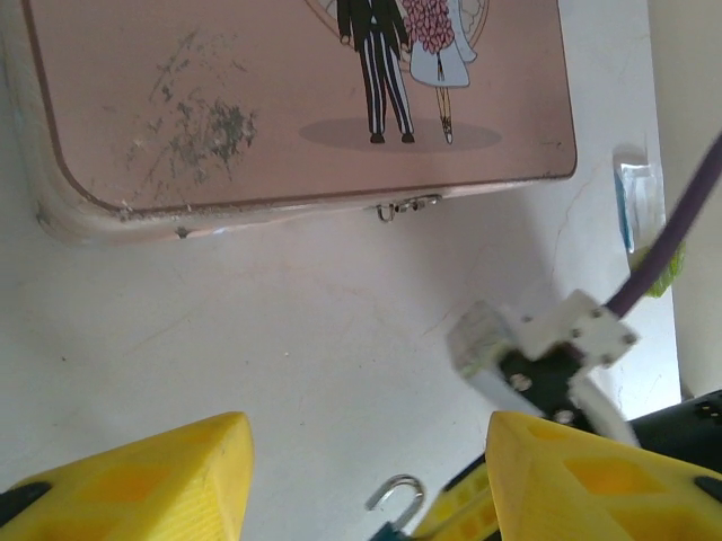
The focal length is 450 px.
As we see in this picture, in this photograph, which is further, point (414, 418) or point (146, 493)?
point (414, 418)

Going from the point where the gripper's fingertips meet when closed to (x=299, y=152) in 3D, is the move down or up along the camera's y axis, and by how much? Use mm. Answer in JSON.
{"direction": "up", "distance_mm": 70}

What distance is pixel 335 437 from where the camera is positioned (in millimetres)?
239

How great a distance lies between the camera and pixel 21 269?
15.6 centimetres

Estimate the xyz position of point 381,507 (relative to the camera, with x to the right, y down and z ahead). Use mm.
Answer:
(12, 139, 258)

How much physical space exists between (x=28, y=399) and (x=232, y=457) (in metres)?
0.121

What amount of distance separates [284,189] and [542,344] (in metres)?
0.100

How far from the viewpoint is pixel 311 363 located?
0.231 meters

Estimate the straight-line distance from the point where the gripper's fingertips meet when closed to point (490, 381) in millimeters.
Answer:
80

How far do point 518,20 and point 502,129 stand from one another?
59 millimetres

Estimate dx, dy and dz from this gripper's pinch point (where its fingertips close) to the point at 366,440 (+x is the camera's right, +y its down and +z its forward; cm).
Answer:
(0.1, 6.2, 15.9)

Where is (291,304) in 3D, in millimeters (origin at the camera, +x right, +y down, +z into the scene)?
(-35, 18, 225)

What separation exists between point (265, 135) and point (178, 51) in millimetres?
29

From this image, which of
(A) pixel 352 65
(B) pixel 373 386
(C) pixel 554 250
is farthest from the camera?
(C) pixel 554 250

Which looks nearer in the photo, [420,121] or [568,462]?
[568,462]

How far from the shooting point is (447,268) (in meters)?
0.300

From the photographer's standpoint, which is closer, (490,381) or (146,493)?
(146,493)

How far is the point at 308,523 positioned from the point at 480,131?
209 mm

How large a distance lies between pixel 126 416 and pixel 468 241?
23.4cm

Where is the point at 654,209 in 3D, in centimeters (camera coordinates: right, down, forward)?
(35.8, -7.4, 53.7)

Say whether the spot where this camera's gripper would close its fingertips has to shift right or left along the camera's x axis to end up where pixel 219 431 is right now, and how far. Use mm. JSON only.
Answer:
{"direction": "left", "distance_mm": 28}

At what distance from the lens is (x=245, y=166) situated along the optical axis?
12.1cm

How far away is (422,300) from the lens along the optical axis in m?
0.284

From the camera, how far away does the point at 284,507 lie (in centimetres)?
21.8

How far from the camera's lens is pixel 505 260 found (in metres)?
0.343

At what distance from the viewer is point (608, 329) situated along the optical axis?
145 millimetres

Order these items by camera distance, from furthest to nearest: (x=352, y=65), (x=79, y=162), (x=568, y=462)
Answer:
(x=352, y=65), (x=79, y=162), (x=568, y=462)
